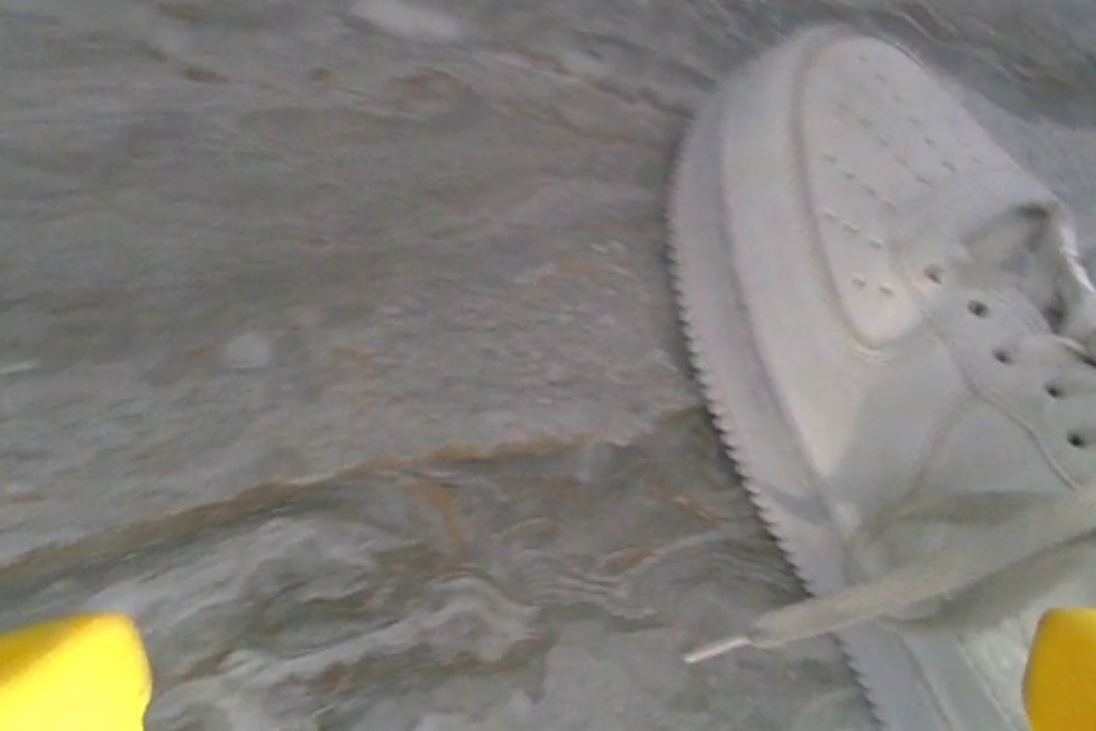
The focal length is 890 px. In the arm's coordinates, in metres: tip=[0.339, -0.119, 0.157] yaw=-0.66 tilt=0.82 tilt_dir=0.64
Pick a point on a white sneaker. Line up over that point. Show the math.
White sneaker: pixel (960, 457)
Going straight down, the gripper lands at: (431, 650)
Gap right in the picture ~ 0.116 m
Gap up in the picture ~ 0.043 m
Picture right, in the arm's axes = (cos(yaw), sin(yaw)) = (cos(-0.66), sin(-0.66)) = (0.790, -0.613)
Picture up, in the arm's axes = (-sin(yaw), cos(yaw)) = (0.613, 0.790)
Move = gap right * picture right + gap up * picture up = 0.116 * (0.790, -0.613) + 0.043 * (0.613, 0.790) = (0.118, -0.037) m
Goal = tip + move = (0.339, -0.119) + (0.118, -0.037) = (0.457, -0.156) m
Length of the move = sqrt(0.118**2 + (-0.037)**2) = 0.124 m
Lined up before moving (within 0.02 m)? 0.124 >= 0.02, so no
